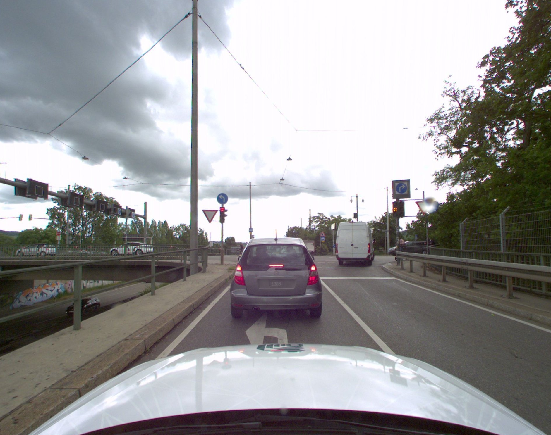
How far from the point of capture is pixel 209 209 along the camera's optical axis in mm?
15355

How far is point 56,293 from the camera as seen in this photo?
43.9 metres

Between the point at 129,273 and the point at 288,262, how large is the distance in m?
16.1

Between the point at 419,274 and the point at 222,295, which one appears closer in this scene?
the point at 222,295

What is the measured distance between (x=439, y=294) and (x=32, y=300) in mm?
50124

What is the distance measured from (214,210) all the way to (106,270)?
897cm

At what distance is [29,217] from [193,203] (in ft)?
160

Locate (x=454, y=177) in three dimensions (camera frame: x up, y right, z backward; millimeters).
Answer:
(2513, 11690, -18709)

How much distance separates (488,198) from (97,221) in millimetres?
82649

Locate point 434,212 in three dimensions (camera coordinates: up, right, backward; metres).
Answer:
(0.26, 9.53, -16.97)

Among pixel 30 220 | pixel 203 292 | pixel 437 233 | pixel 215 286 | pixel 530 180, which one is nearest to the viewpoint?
pixel 203 292

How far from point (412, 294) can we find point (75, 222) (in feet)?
279

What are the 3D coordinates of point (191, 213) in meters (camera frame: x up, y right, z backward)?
(0.15, -3.48, -11.78)

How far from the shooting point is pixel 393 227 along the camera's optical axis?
49.0 meters

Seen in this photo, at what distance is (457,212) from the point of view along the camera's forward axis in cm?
1424

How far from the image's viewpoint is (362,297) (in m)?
7.24

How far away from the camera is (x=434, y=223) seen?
15506 millimetres

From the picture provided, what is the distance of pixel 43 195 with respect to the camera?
22.8 metres

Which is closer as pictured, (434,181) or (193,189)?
(193,189)

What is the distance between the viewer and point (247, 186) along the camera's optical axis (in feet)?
155

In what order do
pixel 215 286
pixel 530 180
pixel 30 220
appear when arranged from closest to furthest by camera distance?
pixel 215 286 → pixel 530 180 → pixel 30 220

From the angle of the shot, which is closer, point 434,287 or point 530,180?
point 434,287

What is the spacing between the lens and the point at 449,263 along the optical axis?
8.64 meters
